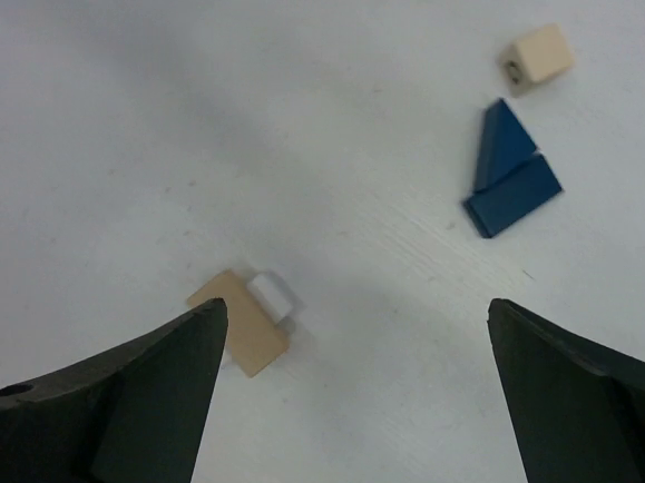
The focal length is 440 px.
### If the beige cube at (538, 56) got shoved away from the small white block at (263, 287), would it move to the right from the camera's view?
yes

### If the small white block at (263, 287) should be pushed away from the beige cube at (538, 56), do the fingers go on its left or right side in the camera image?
right

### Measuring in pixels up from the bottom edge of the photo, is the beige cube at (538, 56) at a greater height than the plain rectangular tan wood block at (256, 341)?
yes

